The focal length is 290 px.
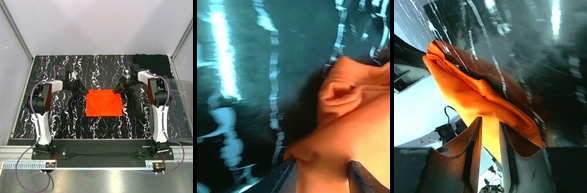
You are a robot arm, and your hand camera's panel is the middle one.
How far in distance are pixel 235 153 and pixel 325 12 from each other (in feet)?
0.238

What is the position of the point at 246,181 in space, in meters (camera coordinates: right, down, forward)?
(-0.021, 0.039, 0.131)

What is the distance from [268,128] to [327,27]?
0.175ft

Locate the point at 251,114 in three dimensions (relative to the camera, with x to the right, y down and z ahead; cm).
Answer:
(-1.7, 0.7, 12.0)

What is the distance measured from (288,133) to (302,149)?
1.1cm

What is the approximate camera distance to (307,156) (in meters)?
0.143

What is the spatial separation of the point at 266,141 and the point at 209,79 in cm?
4.3

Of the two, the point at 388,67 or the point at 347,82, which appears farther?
the point at 388,67

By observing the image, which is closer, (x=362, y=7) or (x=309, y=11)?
(x=309, y=11)

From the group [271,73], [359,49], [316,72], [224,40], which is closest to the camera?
[224,40]

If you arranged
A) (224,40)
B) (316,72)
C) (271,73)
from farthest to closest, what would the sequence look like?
(316,72) > (271,73) > (224,40)

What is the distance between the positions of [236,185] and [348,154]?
60 millimetres

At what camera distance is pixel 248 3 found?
104 mm

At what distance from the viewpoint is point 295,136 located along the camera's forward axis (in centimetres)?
14.7

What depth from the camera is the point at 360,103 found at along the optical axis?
6.43 inches

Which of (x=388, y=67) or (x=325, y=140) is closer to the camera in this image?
(x=325, y=140)

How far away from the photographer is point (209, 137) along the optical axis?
0.356ft

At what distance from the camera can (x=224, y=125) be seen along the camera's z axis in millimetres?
112

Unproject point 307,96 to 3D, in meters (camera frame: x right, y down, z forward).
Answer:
(0.007, 0.000, 0.144)

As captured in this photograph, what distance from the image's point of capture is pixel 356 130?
0.152m

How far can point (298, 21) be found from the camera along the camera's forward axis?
0.122 m

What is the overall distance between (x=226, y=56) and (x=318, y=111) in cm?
6.4

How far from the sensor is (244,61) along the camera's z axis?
11.0 cm
